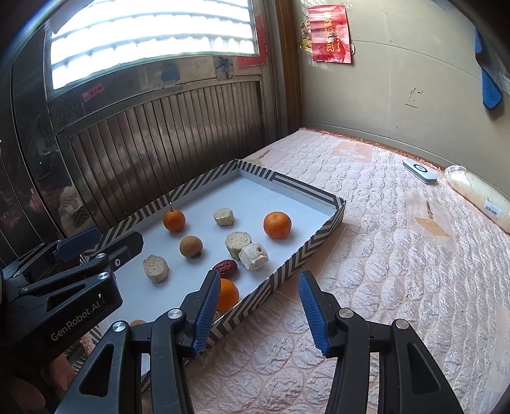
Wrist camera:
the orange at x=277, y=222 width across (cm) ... 3
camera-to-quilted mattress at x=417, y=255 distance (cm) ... 19
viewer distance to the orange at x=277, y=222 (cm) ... 23
